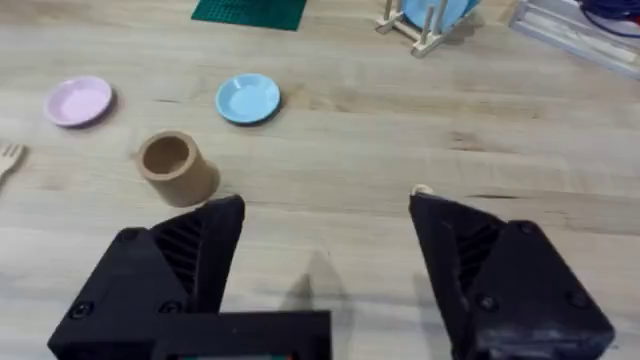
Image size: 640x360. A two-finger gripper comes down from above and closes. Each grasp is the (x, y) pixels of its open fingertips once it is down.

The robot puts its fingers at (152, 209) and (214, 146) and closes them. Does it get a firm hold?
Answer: Yes

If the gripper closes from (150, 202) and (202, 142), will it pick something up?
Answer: Yes

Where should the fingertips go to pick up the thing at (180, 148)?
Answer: [[142, 192], [211, 151]]

